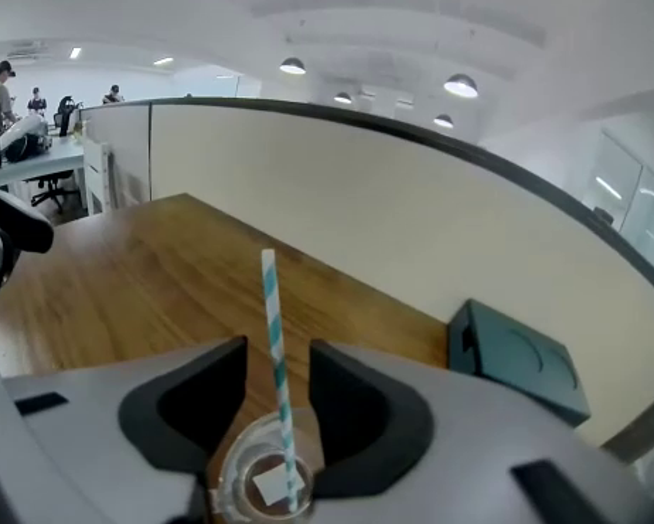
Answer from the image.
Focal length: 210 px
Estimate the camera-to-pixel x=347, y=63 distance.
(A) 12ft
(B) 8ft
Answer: (A)
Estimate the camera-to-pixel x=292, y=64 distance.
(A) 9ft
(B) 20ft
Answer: (A)
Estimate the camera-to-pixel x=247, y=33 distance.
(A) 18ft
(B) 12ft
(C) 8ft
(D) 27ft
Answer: (C)
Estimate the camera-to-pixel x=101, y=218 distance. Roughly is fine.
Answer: 1ft.
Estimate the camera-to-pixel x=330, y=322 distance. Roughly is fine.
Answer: 1ft.
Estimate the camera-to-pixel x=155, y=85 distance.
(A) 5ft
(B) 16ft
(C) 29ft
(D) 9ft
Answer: (D)
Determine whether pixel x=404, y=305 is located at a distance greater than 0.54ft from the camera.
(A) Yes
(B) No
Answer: (A)
